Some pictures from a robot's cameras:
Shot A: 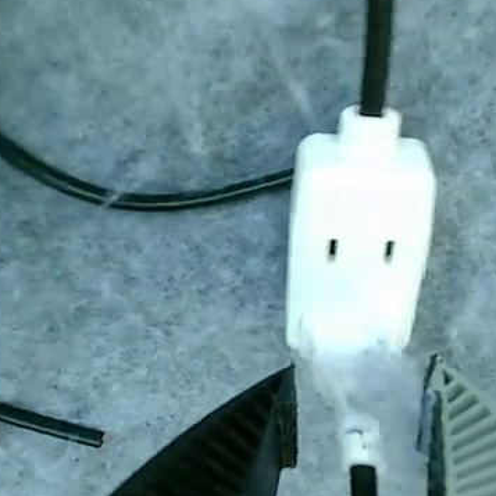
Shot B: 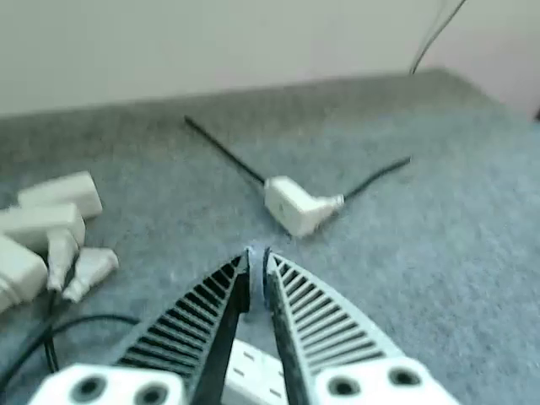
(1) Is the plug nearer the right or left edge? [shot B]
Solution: Left
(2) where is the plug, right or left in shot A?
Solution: Right
